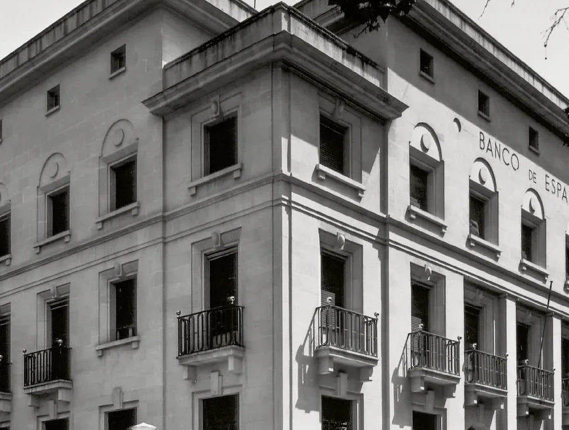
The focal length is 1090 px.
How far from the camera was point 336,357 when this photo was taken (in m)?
24.4

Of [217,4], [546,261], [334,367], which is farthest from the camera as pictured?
[546,261]

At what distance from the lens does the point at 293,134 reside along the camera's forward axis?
2499 cm

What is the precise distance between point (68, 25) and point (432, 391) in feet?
47.5

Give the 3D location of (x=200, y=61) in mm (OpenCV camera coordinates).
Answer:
(-2045, -3745, 26810)

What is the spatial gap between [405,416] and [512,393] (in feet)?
19.7

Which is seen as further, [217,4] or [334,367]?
[217,4]

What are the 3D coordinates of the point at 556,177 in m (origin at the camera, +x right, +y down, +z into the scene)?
(8.97, -1.22, 36.58)

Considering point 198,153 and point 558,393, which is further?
point 558,393

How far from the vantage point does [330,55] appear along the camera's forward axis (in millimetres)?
25850

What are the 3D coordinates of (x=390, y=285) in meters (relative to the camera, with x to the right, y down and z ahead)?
(2.62, 1.74, 26.99)

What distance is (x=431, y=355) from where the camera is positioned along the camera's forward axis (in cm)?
2754

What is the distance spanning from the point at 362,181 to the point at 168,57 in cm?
601

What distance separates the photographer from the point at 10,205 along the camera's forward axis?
33212 mm

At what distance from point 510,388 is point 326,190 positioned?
9887 millimetres

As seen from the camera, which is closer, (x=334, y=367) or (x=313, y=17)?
(x=334, y=367)

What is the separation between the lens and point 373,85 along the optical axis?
26.8 m

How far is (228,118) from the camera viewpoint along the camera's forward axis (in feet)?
86.2

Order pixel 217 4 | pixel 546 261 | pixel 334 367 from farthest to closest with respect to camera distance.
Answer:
1. pixel 546 261
2. pixel 217 4
3. pixel 334 367

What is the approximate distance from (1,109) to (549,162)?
58.5 feet

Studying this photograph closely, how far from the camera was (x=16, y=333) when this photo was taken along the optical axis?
31.7 metres

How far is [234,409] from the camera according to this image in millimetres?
24499

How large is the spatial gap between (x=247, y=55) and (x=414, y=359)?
866 cm
